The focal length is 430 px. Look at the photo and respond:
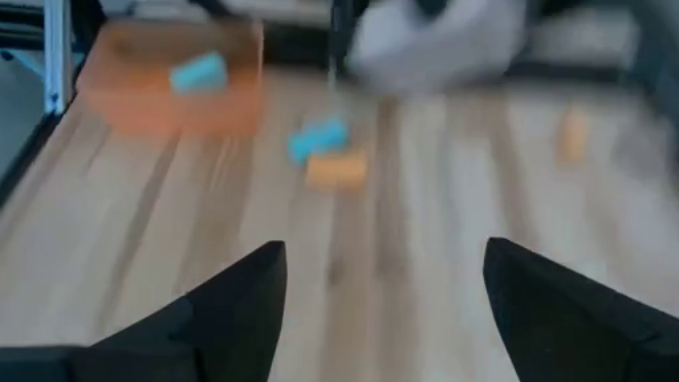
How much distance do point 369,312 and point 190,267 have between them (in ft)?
0.557

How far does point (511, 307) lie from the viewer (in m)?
0.091

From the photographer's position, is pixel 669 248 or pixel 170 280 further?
pixel 669 248

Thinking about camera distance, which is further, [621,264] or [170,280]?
[621,264]

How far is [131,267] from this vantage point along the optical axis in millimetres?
398

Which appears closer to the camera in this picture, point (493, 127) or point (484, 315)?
point (484, 315)

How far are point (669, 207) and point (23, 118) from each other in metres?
2.136

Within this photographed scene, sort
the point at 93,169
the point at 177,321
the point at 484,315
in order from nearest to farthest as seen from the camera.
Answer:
the point at 177,321 → the point at 484,315 → the point at 93,169

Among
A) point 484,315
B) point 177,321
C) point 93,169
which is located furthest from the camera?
point 93,169

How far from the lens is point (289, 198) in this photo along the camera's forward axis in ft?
1.491

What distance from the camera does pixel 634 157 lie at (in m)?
0.514

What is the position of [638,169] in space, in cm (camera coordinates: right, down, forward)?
(35.5, -2.6, 50.3)

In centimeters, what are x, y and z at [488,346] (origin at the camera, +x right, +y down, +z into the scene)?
(12.8, 13.4, 36.9)

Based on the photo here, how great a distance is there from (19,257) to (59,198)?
6.9 cm

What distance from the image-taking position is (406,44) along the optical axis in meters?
0.164

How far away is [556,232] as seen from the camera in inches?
17.46

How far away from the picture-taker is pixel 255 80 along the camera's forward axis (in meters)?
0.548

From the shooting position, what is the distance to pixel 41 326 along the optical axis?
36.2cm

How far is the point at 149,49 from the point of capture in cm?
54.3

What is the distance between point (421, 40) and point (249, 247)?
30.2 cm

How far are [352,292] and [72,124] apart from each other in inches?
15.02

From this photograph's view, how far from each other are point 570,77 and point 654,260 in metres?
0.270

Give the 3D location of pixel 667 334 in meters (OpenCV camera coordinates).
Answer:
(0.046, 0.020, 0.060)
